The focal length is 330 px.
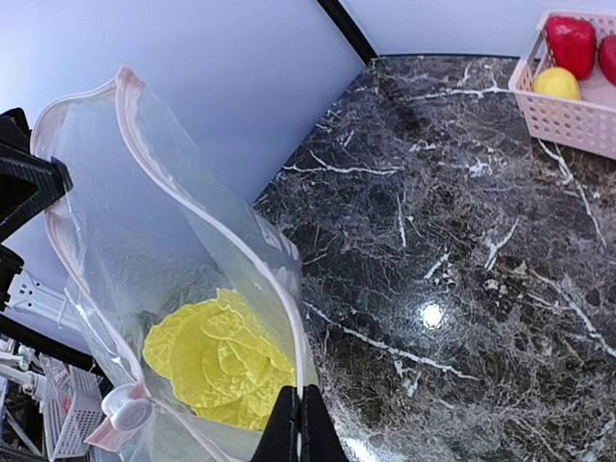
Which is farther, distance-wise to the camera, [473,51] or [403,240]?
[473,51]

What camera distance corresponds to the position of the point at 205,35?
1.803 feet

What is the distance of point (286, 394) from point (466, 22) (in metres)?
0.636

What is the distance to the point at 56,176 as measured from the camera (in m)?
0.132

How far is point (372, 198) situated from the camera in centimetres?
47.1

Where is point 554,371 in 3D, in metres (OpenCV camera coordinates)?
(0.228, 0.124, 0.215)

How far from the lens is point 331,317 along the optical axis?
0.411 m

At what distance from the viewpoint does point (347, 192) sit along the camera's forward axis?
0.511 metres

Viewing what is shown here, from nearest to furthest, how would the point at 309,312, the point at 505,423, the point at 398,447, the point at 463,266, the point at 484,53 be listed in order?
1. the point at 505,423
2. the point at 398,447
3. the point at 463,266
4. the point at 309,312
5. the point at 484,53

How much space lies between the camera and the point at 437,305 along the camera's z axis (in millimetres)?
329

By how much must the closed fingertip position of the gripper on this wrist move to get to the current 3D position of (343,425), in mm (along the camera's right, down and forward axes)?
(48, 163, 226)

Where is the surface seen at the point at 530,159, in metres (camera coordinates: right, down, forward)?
(0.285, -0.089, 0.330)

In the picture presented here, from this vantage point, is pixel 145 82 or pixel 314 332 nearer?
pixel 314 332

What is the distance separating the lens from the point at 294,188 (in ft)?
2.014

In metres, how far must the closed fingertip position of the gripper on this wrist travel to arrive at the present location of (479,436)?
0.251

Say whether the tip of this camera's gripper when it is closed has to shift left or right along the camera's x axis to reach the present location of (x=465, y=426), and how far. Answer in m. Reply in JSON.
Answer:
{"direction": "right", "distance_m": 0.154}

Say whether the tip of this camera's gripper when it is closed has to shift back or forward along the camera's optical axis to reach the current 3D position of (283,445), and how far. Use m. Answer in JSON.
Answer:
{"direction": "back", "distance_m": 0.031}

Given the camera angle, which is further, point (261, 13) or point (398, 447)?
point (261, 13)

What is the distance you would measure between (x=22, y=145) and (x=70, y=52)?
0.474 m

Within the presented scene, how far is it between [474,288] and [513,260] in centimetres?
5.3

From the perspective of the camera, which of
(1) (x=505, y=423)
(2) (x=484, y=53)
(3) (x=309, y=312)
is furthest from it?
(2) (x=484, y=53)

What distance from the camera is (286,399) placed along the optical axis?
8.1 centimetres

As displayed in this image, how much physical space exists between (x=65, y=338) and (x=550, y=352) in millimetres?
863

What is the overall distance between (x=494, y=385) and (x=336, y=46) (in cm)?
74.3

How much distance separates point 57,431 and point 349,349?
88.7 centimetres

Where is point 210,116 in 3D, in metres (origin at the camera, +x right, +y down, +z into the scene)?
(-0.177, -0.228, 0.614)

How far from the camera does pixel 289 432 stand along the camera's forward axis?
66mm
